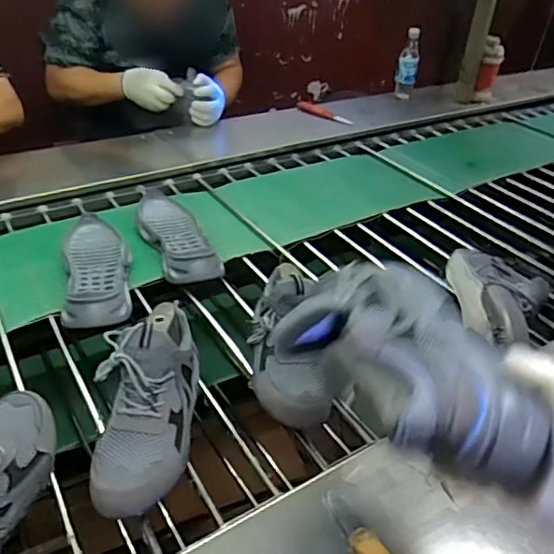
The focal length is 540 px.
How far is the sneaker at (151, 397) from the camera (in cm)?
63.3
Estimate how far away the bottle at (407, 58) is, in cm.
169.1
